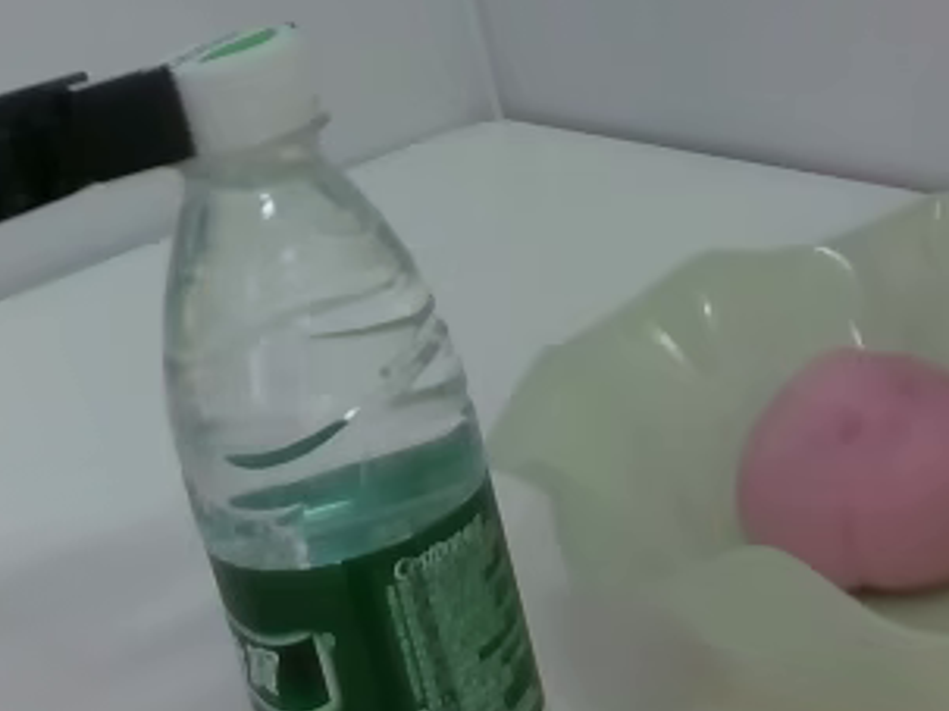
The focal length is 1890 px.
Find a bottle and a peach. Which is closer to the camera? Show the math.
Bottle: pixel (368, 571), depth ≈ 36.0 cm
Peach: pixel (878, 471), depth ≈ 44.2 cm
Comparison: 36.0 < 44.2
Closer: bottle
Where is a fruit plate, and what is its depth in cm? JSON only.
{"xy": [659, 446], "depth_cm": 49.8}
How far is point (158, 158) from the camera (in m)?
0.355
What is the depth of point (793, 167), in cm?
80.4
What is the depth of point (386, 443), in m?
0.359
